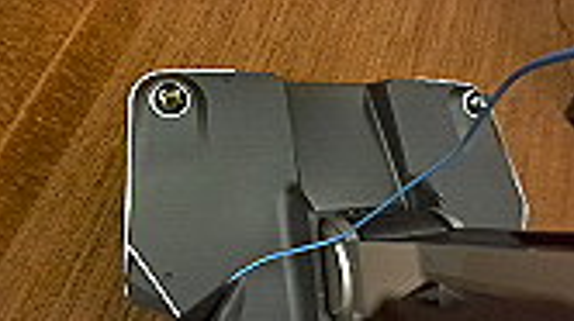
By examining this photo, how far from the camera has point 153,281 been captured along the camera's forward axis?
369 millimetres

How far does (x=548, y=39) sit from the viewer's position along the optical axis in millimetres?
1132

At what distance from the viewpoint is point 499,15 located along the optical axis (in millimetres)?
1089

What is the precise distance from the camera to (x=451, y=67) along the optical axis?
98.3 cm

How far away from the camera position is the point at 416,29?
3.203ft

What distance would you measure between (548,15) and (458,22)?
44.0cm

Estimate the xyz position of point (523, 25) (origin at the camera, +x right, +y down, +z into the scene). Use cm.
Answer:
(84.5, -48.2, 111.5)

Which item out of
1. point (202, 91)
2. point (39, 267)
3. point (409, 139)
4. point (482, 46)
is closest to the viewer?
point (202, 91)

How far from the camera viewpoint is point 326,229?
1.224 ft

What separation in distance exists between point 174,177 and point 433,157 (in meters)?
0.418

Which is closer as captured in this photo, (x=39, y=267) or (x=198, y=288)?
(x=198, y=288)

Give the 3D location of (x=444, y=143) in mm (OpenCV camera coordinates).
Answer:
(276, -31, 551)

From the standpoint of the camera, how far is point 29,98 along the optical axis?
25.09 inches

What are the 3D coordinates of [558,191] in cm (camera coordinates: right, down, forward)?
(88.7, 10.2, 102.5)

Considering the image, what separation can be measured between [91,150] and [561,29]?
62.75 inches

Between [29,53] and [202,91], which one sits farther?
[29,53]

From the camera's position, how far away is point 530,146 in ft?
3.363

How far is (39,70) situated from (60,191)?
0.258 meters

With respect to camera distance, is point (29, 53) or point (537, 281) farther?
point (29, 53)

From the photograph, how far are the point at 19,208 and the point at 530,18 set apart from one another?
1617mm

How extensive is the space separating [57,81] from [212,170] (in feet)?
1.590

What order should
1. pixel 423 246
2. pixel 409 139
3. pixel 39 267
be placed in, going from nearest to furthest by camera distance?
1. pixel 423 246
2. pixel 409 139
3. pixel 39 267

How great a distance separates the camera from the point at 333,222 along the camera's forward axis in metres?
0.372
